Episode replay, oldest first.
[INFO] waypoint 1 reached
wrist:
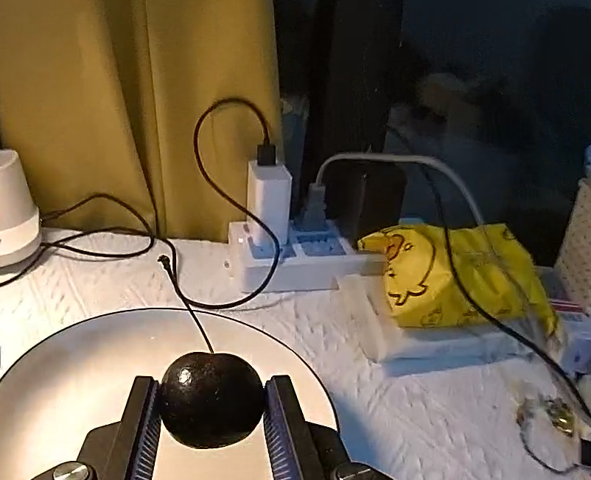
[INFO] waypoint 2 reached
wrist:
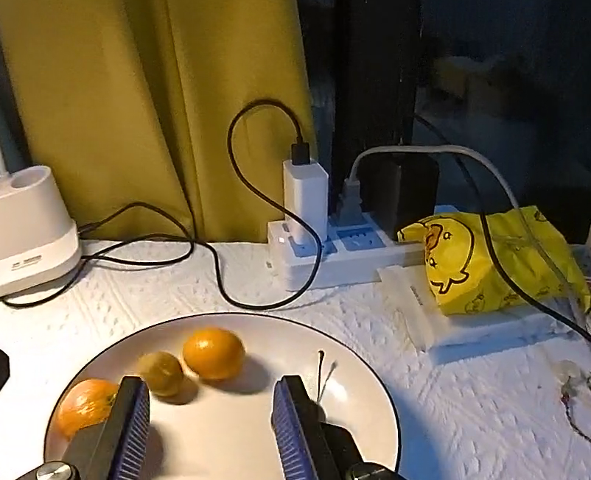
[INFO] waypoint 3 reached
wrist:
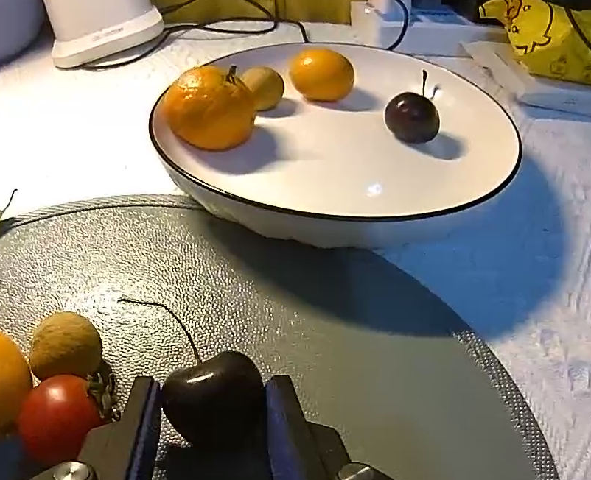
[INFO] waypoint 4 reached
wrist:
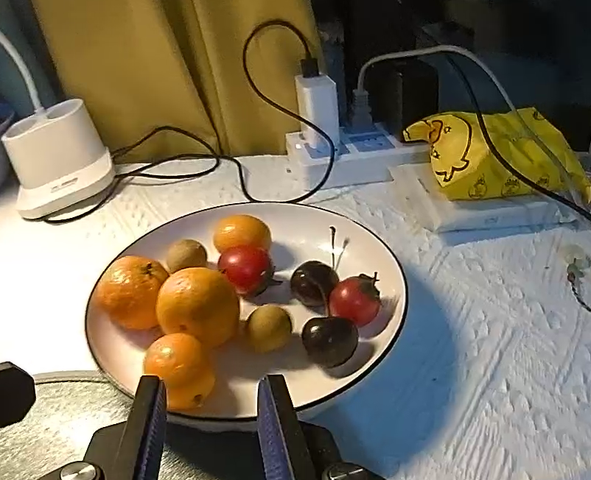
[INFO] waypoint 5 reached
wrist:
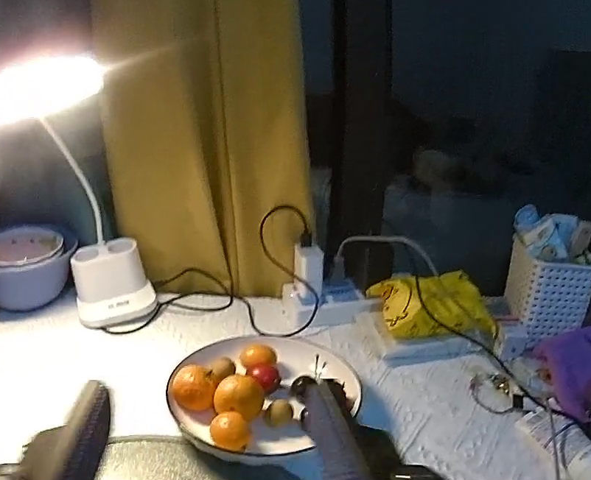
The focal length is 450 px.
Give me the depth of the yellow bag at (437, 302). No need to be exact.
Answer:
49 centimeters
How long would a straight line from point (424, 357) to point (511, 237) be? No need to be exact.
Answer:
36 centimeters
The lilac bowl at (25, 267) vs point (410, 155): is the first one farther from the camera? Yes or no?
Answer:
no
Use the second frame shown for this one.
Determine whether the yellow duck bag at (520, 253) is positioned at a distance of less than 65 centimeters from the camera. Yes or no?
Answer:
yes
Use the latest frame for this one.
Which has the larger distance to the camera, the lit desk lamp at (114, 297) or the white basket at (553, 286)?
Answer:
the lit desk lamp
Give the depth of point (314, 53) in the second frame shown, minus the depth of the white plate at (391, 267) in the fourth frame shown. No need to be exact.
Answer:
14 centimeters
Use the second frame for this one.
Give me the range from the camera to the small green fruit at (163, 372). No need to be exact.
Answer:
24 centimeters
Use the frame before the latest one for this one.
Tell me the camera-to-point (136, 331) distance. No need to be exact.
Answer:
25 centimeters
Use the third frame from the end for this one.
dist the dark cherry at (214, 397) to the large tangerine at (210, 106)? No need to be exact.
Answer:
13 centimeters
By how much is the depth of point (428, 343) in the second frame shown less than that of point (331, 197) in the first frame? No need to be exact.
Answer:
10 centimeters
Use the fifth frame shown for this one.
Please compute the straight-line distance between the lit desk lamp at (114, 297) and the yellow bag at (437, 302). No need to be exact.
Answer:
40 centimeters
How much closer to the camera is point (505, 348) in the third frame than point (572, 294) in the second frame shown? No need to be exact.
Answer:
12 centimeters
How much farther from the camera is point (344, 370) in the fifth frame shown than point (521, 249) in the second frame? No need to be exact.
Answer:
14 centimeters
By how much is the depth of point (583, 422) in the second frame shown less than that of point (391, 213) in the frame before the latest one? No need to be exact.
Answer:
11 centimeters
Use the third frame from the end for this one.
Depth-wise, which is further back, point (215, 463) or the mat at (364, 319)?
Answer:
the mat at (364, 319)
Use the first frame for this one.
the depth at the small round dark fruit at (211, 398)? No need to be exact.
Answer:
11 centimeters
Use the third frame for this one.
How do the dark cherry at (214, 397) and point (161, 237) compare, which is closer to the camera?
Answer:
the dark cherry at (214, 397)
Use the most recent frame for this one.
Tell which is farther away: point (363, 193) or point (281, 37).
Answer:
point (363, 193)
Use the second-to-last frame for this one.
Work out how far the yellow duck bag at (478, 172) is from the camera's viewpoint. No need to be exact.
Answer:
30 centimeters
